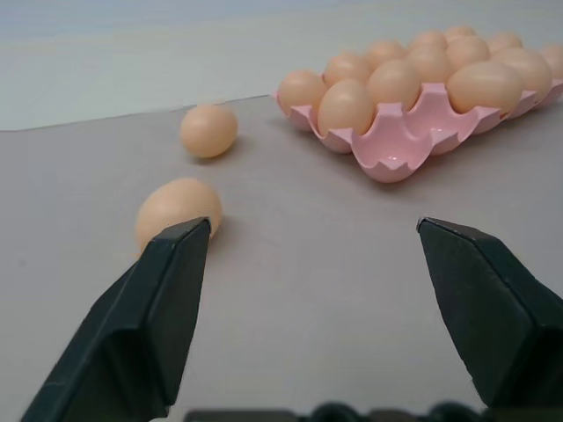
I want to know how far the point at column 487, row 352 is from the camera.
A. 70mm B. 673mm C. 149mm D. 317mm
A.
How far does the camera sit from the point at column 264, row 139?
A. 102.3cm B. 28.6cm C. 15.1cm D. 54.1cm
B.
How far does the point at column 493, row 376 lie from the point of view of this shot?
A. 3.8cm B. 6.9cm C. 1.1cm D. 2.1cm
B.
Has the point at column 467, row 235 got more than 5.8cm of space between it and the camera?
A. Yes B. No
A.
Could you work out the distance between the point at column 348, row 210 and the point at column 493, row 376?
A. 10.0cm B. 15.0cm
B.
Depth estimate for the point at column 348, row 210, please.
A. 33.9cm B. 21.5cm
B.
